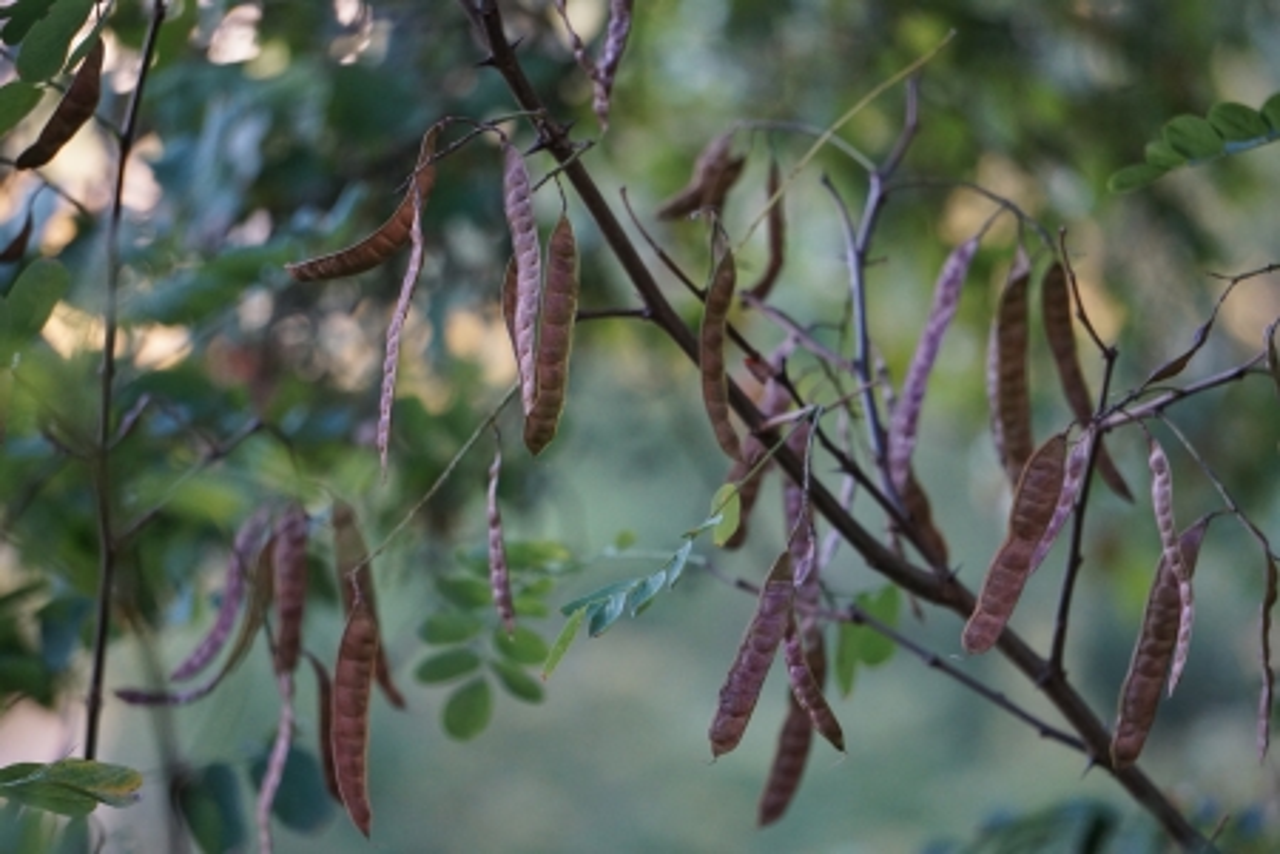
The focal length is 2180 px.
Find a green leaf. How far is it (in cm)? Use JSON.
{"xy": [297, 789], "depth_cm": 83.4}
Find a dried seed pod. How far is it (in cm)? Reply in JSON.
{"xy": [396, 340], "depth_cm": 61.5}
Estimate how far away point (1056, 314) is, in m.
0.736
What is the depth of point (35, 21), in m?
0.663
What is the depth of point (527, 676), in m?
0.864
